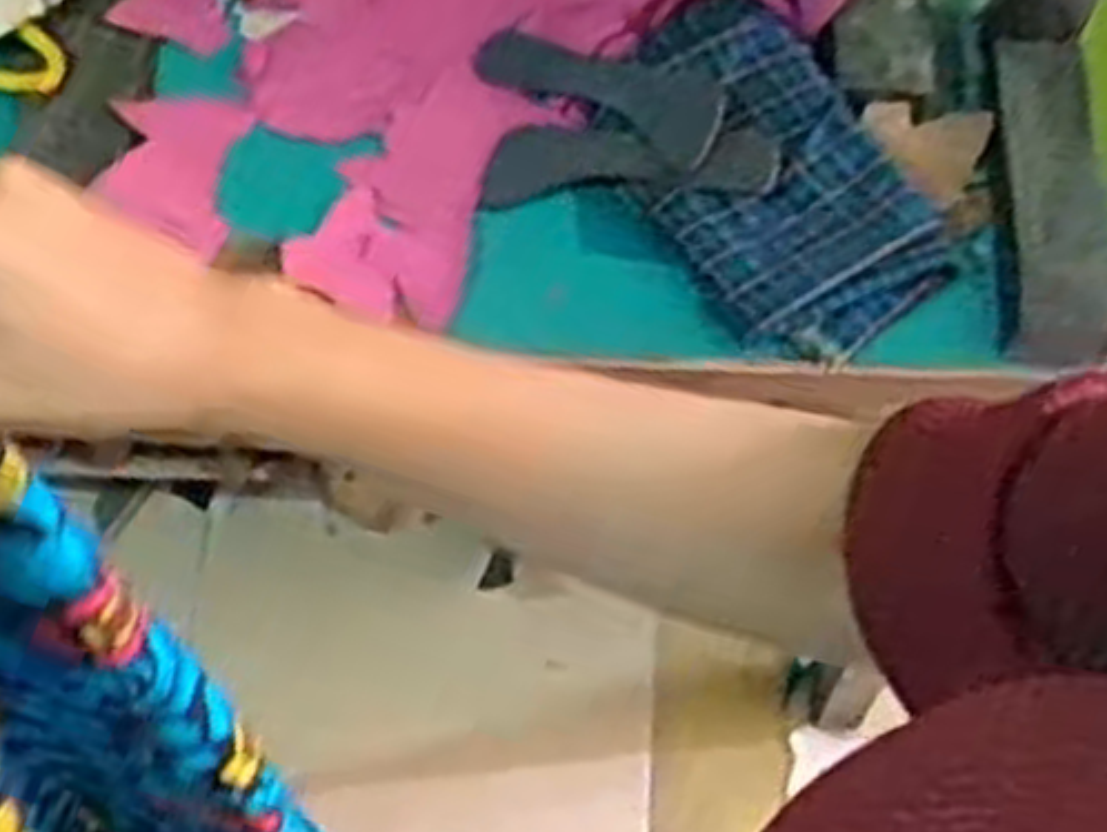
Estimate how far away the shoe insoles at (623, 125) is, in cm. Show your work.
Edges: (485, 173), (781, 156)
True size ≈ 16.4 cm
Size in pixels = √((781 − 485)² + (173 − 156)²) = 296 px
Focal length ≈ 1710 px
Distance = focal length × true size ÷ size in pixels = 1710 × 16.4 ÷ 296 = 94.7 cm
